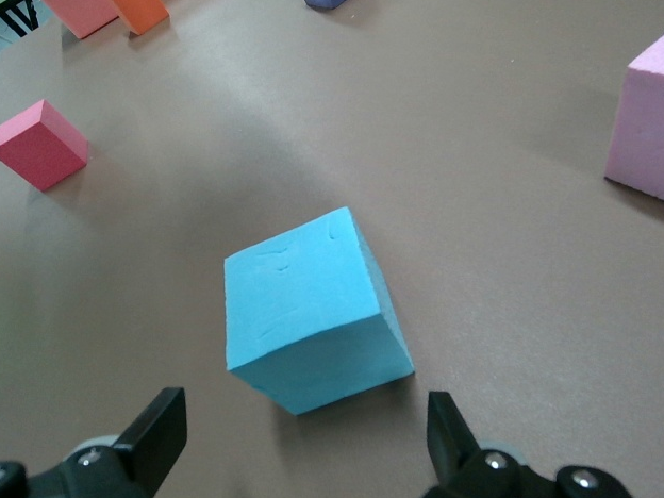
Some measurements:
Between the spot at (301, 416) and the spot at (487, 453), what's closest to the camera?
A. the spot at (487, 453)
B. the spot at (301, 416)
A
Which of these is closer to the viewer: the spot at (616, 51) or the spot at (166, 87)?
A. the spot at (166, 87)
B. the spot at (616, 51)
B
Estimate, in the real 3D scene, the distance from the spot at (166, 87) to the spot at (301, 416).
A. 62.7 in
B. 33.4 in
C. 17.8 in
D. 117.9 in
C
What's the distance between the spot at (215, 465) and the spot at (487, 453)?
A. 9.9 in
B. 5.7 in
B
Could you estimate how far the spot at (215, 465) is from the camera?
A. 7.9 in
B. 4.7 in
A
